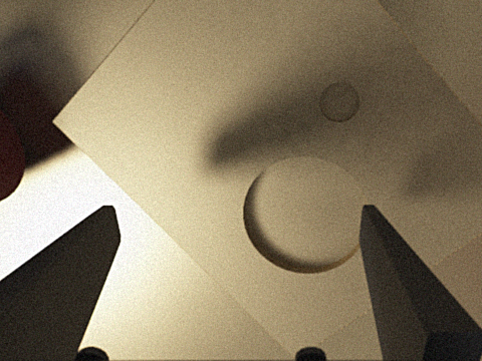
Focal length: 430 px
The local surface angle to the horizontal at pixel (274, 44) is 0°.
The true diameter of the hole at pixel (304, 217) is 4 centimeters.
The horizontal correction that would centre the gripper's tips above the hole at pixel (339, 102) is 4 centimeters.
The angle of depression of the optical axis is 68°.
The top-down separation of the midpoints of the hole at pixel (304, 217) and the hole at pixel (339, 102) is 4 centimeters.
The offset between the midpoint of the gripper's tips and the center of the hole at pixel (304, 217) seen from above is 2 centimeters.
